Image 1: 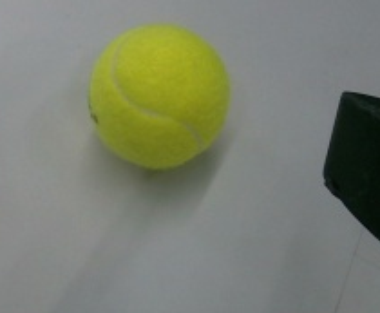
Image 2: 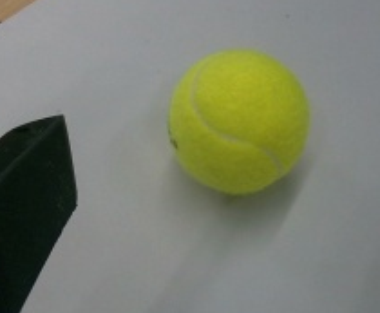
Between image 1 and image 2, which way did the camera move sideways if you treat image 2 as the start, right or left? right
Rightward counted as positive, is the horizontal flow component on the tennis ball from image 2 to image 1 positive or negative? negative
